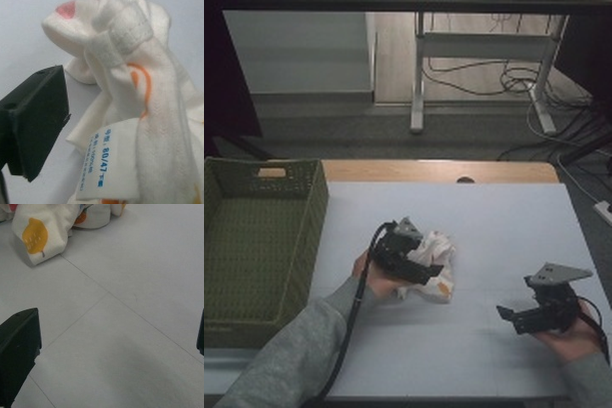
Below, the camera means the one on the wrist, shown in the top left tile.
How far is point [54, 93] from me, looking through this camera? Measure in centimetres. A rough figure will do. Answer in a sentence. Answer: Point [54, 93] has a depth from the camera of 10 cm.
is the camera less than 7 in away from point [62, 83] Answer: yes
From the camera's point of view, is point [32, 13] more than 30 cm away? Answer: no
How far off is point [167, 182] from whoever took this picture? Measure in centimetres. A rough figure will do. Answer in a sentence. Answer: The z-distance from the camera to point [167, 182] is 7 cm.
